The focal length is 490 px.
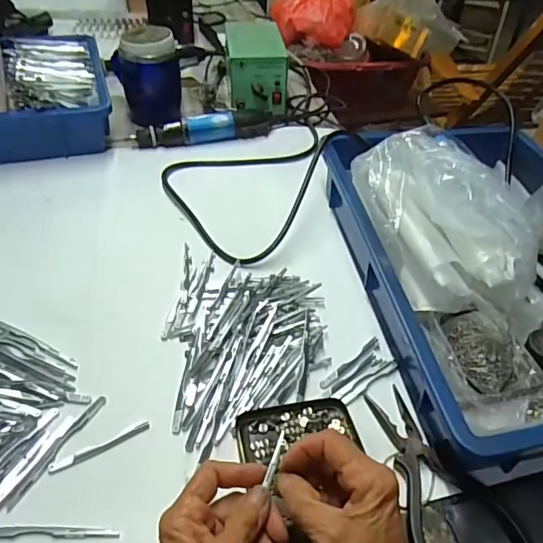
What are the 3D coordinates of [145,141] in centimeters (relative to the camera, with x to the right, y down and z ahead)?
(-18.9, -19.6, 73.4)

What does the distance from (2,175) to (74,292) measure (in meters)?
0.275

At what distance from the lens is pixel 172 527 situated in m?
0.286

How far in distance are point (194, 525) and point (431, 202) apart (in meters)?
0.358

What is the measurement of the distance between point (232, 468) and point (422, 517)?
157 mm

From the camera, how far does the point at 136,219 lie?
616 mm

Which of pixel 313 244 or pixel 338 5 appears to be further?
pixel 338 5

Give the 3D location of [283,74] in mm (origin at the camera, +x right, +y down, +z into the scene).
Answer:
(20, -323, 798)

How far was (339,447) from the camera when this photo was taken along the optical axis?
1.007ft

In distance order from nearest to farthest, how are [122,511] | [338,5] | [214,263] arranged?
[122,511]
[214,263]
[338,5]

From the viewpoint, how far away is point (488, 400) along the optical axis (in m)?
0.428

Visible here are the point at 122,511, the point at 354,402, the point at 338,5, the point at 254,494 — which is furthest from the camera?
the point at 338,5

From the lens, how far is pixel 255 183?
66.2cm

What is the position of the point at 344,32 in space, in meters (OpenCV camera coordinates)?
(0.149, -0.488, 0.997)

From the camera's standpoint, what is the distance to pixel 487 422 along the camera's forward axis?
41.6 cm

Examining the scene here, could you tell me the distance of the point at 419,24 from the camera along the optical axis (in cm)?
100.9

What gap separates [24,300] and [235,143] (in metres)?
0.402

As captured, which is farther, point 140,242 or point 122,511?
point 140,242

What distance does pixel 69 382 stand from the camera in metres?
0.438

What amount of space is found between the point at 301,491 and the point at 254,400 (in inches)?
5.37

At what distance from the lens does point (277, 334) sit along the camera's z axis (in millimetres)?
471

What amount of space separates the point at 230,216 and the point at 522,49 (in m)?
1.081

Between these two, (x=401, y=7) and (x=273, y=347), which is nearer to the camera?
(x=273, y=347)
